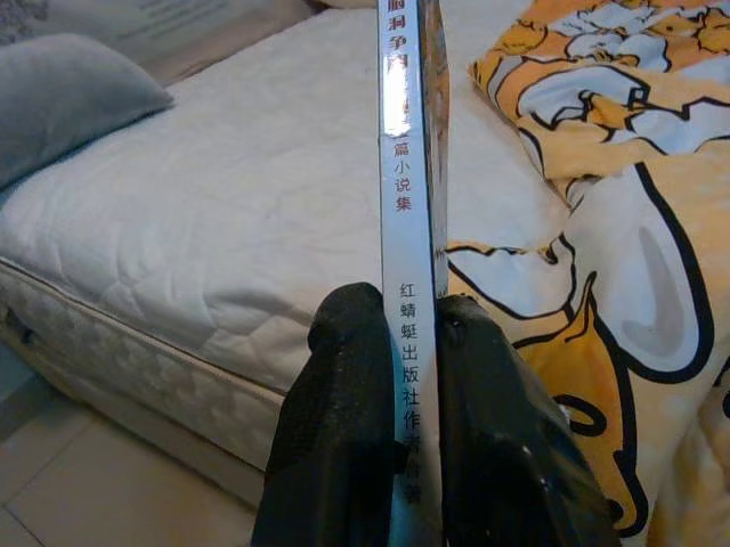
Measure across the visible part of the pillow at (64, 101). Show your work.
Actual size ~ 19.6 cm
Edge pixels: (34, 39), (85, 142)
Size in the image = sqrt((85 - 34)**2 + (142 - 39)**2) = 115 px
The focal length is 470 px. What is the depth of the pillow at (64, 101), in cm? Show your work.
Distance = focal length * actual size / size in the image = 470 * 19.6 / 115 = 80.1 cm
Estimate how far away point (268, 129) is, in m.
0.752
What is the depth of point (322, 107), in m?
0.776
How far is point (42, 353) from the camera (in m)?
0.939
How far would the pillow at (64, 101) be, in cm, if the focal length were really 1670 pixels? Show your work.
Distance = focal length * actual size / size in the image = 1670 * 19.6 / 115 = 284.6 cm
